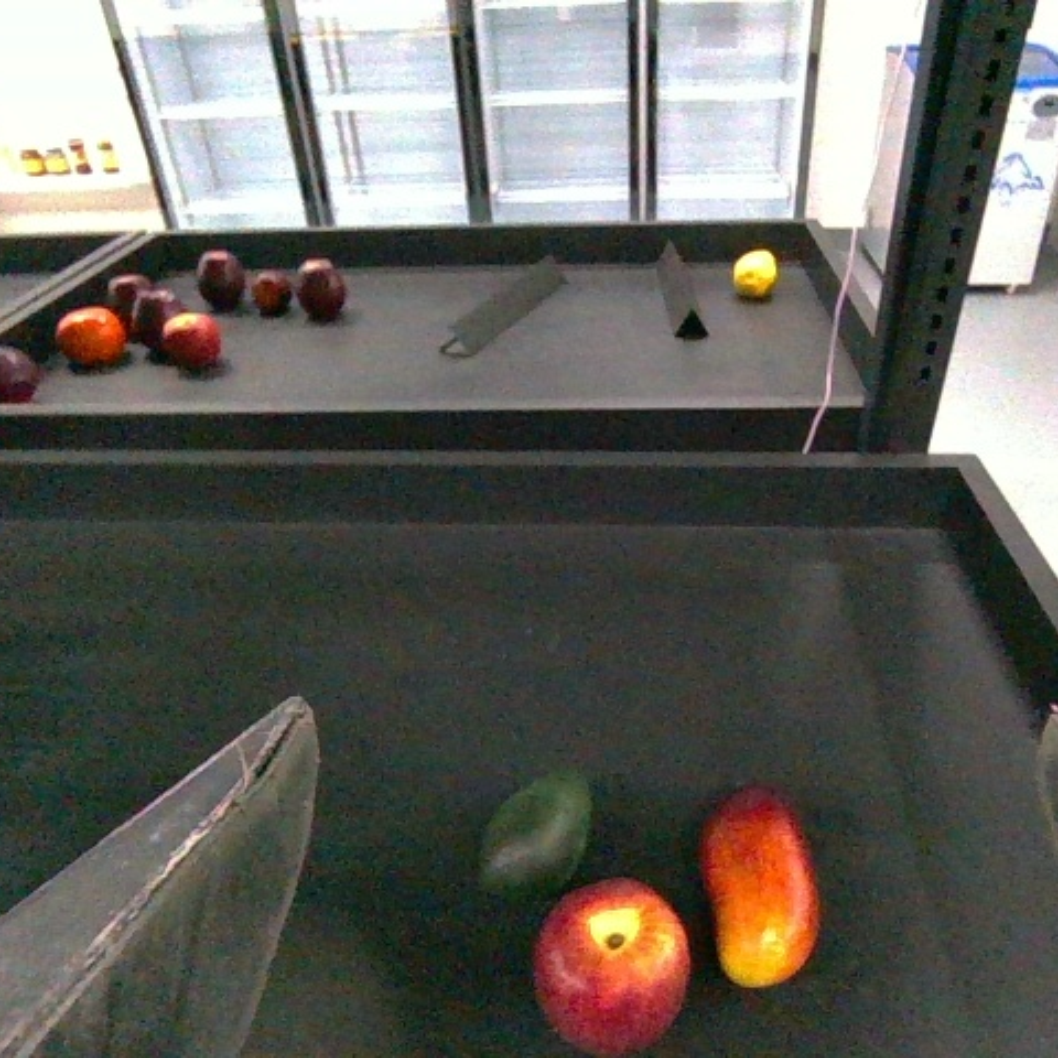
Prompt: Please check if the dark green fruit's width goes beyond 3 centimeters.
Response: Yes

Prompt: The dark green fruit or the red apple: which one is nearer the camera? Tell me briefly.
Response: The red apple.

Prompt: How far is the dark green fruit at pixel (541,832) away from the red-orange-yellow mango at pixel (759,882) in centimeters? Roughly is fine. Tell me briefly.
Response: About 13 centimeters, straight-line.

